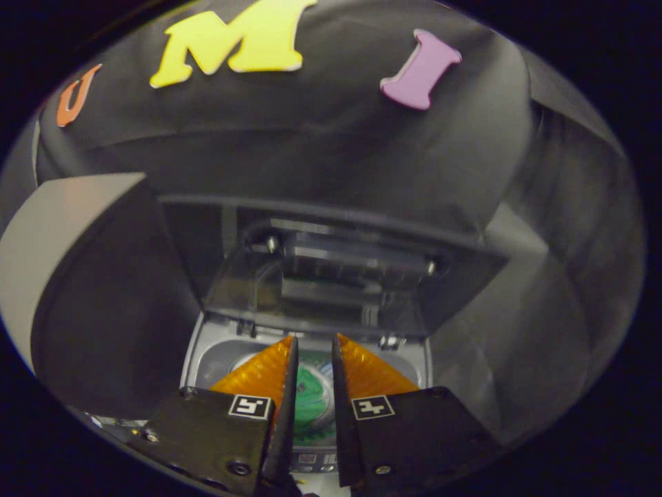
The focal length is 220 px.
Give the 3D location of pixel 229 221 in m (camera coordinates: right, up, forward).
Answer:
(-0.083, 0.026, 0.168)

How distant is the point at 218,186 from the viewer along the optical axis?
489mm

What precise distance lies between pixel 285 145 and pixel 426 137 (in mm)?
327

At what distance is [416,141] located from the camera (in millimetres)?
435

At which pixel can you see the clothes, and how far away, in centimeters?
[311,397], 24.5 centimeters

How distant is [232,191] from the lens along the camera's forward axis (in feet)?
1.667

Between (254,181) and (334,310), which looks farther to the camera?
(254,181)

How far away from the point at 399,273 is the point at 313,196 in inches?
15.95

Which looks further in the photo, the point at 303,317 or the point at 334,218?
the point at 303,317

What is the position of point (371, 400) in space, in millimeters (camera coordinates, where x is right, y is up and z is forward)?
(17, -67, 65)

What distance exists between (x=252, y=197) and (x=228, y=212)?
15.94 inches

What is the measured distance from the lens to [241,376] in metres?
0.083

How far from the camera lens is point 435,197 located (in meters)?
0.555

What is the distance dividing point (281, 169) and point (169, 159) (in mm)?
298

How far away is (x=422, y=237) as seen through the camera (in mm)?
191

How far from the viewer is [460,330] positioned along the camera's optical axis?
0.564m

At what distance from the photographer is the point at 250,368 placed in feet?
0.303

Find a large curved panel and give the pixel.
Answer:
[80, 290]

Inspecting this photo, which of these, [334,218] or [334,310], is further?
[334,310]

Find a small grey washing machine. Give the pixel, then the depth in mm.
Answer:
(204, 352), 233 mm
